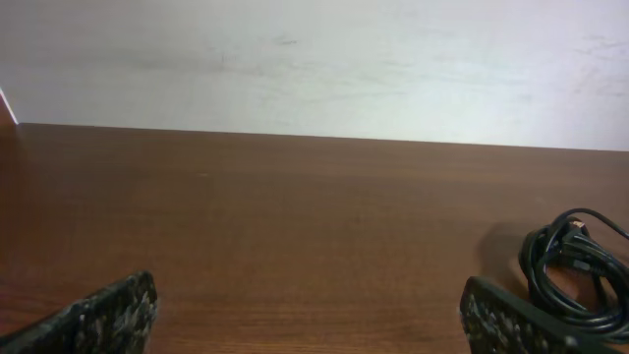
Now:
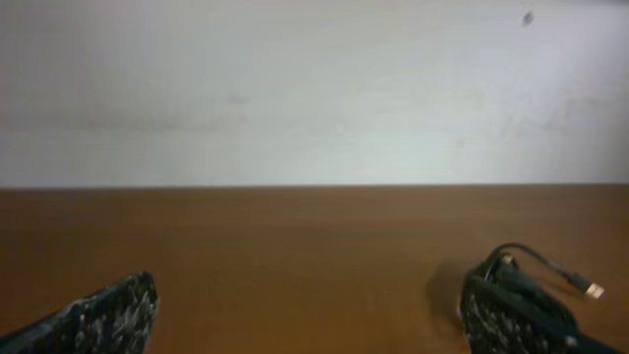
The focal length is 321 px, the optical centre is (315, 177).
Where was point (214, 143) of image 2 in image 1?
[258, 87]
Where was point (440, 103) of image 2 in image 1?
[508, 52]
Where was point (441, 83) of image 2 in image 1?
[512, 27]
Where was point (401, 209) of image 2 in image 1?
[452, 167]
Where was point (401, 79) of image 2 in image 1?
[465, 21]
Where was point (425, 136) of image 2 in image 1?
[485, 89]
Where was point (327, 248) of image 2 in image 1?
[372, 200]
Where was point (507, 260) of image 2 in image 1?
[577, 225]
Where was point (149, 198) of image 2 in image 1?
[193, 141]
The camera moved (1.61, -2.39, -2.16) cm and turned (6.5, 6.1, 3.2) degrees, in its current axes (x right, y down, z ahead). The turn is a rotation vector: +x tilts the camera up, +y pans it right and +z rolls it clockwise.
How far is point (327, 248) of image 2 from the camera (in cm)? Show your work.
Match in image 1: (372, 200)
Lens distortion: small
Without the rotation = (372, 200) rotated by (-6.5, -6.1, -3.2) degrees = (340, 234)
Shift in y = 234 − 248 = -14 px
Pixels from centre = 234 − 177 = 57 px
Depth = (focal length × move down − pixels from centre × move ahead) / shift = (321 × (-2.39) − 57 × (-2.16)) / (-14) = (-767.19 − (-123.12)) / (-14) = -644.07 / (-14) = 46.0 cm
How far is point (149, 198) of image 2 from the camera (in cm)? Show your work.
Match in image 1: (193, 141)
Lens distortion: small
Without the rotation = (193, 141) rotated by (-6.5, -6.1, -3.2) degrees = (152, 185)
Shift in y = 185 − 198 = -13 px
Pixels from centre = 185 − 177 = 8 px
Depth = (focal length × move down − pixels from centre × move ahead) / shift = (321 × (-2.39) − 8 × (-2.16)) / (-13) = (-767.19 − (-17.28)) / (-13) = -749.91 / (-13) = 57.7 cm
